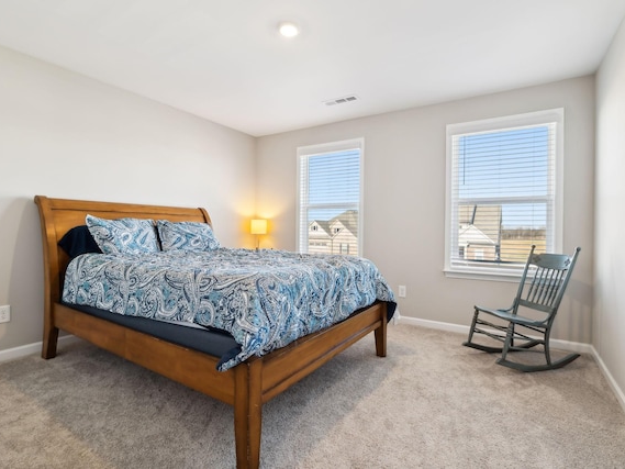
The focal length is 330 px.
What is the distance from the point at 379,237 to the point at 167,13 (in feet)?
9.29

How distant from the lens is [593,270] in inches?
108

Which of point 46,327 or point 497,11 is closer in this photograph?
point 497,11

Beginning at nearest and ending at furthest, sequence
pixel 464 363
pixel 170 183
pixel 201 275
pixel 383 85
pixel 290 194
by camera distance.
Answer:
pixel 201 275 < pixel 464 363 < pixel 383 85 < pixel 170 183 < pixel 290 194

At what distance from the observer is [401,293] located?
12.1 feet

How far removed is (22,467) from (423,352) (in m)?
2.57

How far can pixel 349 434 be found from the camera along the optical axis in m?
1.66

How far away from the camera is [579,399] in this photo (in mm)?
2002

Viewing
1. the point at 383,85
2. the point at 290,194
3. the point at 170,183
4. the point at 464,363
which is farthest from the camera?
the point at 290,194

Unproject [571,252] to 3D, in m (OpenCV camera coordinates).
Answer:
(2.27, 0.16, 2.86)

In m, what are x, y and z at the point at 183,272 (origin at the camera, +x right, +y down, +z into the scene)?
(-0.71, 0.21, 1.83)

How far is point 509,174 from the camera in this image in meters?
3.17

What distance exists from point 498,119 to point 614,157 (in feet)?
3.77

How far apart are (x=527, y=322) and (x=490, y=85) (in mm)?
2119

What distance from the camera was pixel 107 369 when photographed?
2.40 metres

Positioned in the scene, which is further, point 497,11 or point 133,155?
point 133,155

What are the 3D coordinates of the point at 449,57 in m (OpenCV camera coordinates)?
(1.07, -1.38, 2.57)

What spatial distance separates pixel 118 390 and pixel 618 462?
2.68 m

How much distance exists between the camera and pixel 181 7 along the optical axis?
206 cm

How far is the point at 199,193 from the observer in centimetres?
405

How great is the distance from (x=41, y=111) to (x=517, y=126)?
4178 millimetres

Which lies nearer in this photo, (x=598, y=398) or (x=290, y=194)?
(x=598, y=398)

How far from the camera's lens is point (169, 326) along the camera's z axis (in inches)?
70.2
